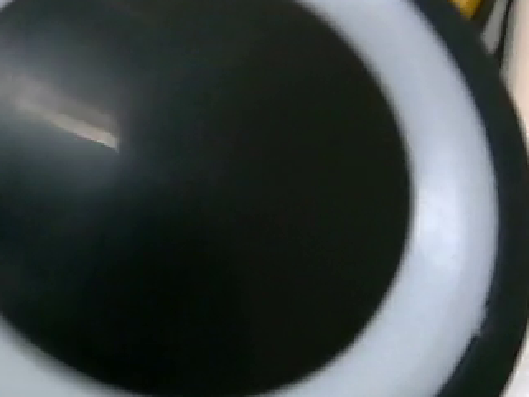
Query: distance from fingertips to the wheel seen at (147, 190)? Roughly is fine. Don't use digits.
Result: Ten centimetres
